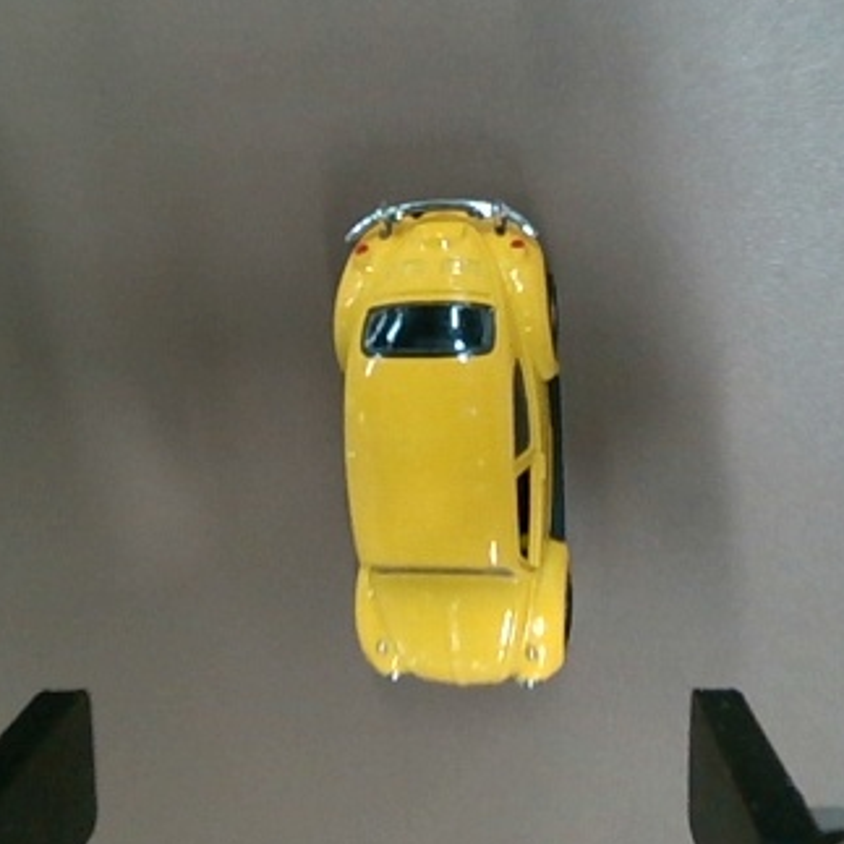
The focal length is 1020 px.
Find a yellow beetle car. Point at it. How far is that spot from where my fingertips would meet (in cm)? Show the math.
Where the fingertips would meet: at (394, 710), depth: about 16.4 cm
Yellow beetle car: at (445, 327), depth: about 19.6 cm
Ahead = object depth - fingertip depth = 19.6 - 16.4 = 3.2 cm
Right of the fingertips: about 0.8 cm
Down from the fingertips: about -6.2 cm
Straight-line distance = sqrt(ahead^2 + right^2 + down^2) = sqrt(3.2^2 + 0.8^2 + (-6.2)^2) = 7.0 cm
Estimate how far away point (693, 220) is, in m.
0.213
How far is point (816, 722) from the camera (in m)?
0.233
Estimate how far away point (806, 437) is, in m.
0.219
